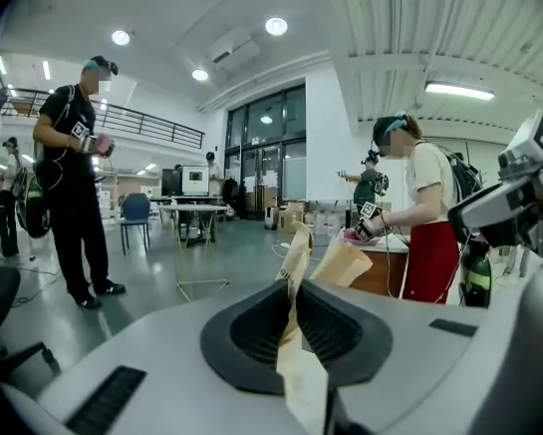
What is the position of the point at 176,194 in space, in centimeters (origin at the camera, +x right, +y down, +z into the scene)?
(-156.2, -36.0, 227.8)

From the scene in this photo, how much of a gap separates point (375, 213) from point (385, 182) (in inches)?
89.99

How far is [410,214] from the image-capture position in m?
0.452

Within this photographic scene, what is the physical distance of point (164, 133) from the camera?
4372 mm

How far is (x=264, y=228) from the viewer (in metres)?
3.602

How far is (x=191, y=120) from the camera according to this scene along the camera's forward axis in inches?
198.43

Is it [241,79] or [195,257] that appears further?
[241,79]

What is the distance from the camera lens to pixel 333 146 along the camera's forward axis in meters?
3.113

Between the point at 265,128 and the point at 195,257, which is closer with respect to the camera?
the point at 195,257

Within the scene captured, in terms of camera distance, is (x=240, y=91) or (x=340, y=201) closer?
(x=340, y=201)

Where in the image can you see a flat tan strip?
(302, 376)

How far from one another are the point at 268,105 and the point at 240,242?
4640 millimetres

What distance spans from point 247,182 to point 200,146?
9.161ft

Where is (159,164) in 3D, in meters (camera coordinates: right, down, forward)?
(-4.319, -1.936, 4.929)

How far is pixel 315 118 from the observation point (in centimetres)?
322.0

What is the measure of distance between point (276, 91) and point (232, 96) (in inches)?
67.18

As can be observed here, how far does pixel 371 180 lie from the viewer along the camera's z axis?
2244mm

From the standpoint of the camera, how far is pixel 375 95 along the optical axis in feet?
5.626
